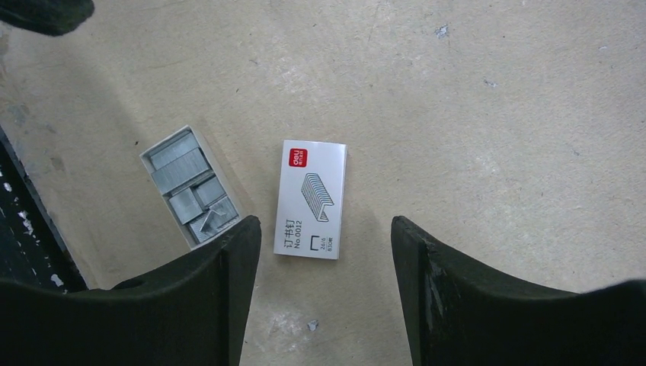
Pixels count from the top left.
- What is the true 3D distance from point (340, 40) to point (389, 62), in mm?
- about 28mm
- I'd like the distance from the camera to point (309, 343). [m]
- about 0.169m
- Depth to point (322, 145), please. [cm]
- about 15.5cm
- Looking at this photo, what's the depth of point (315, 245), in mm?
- about 154mm
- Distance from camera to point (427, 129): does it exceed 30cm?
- no
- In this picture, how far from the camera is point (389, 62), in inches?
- about 6.7in
